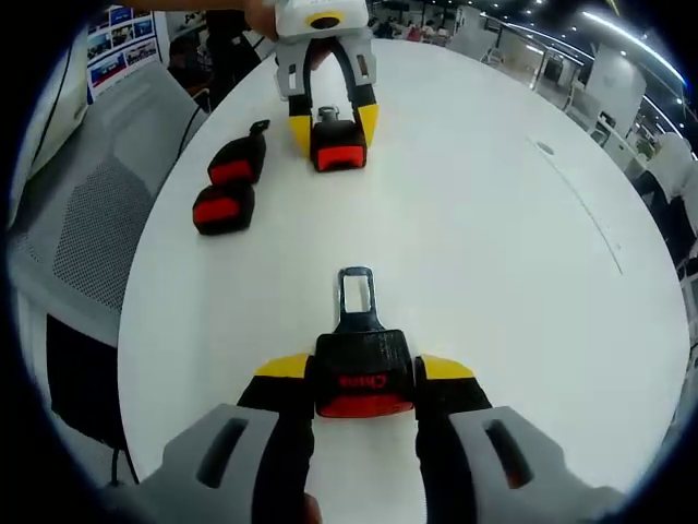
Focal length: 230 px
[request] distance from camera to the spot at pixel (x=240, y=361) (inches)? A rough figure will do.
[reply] 5in
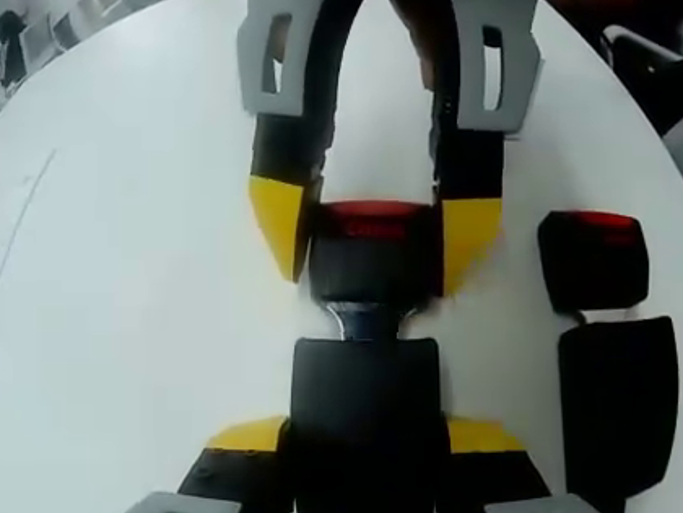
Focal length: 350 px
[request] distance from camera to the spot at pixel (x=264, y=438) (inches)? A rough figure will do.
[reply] 3in
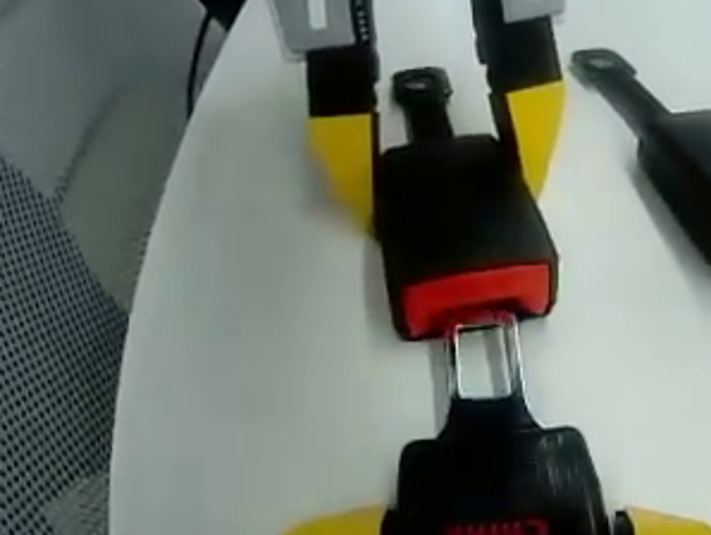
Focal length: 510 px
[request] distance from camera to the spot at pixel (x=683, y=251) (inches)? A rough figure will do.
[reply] 6in
